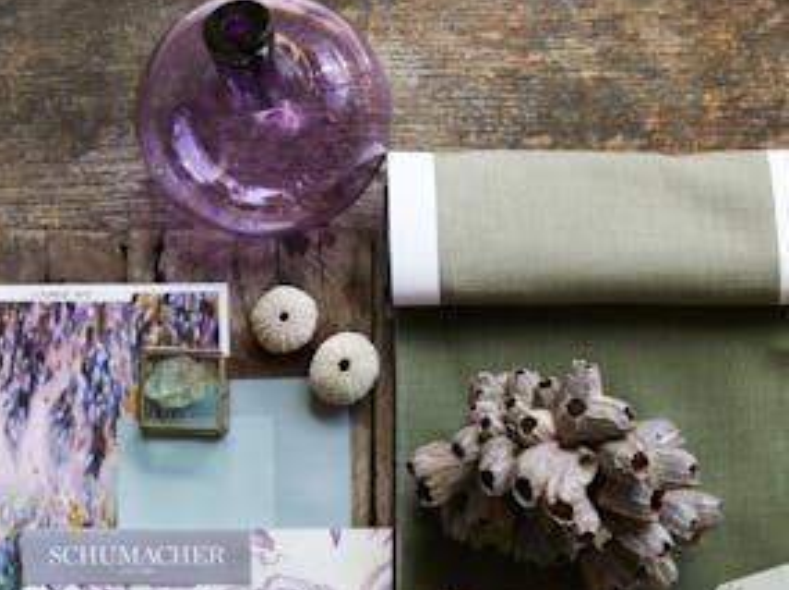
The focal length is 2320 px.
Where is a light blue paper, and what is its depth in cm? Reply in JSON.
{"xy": [245, 466], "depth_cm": 134.9}
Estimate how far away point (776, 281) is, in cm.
131.1
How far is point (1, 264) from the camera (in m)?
1.354
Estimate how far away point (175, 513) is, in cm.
135.0
